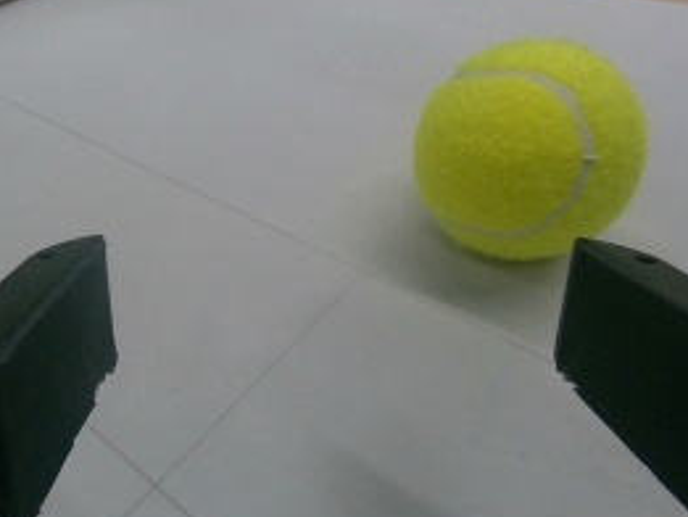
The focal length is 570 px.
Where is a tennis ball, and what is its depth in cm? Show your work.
Location: (531, 127)
Edges: (529, 40), (529, 259)
Span in the image = 259 - 40 = 219 px
Physical span ≈ 6.3 cm
Depth = focal length · physical span / span in the image = 570 · 6.3 / 219 = 16.4 cm
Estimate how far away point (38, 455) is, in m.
0.07
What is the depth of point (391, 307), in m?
0.18
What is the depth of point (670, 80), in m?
0.27
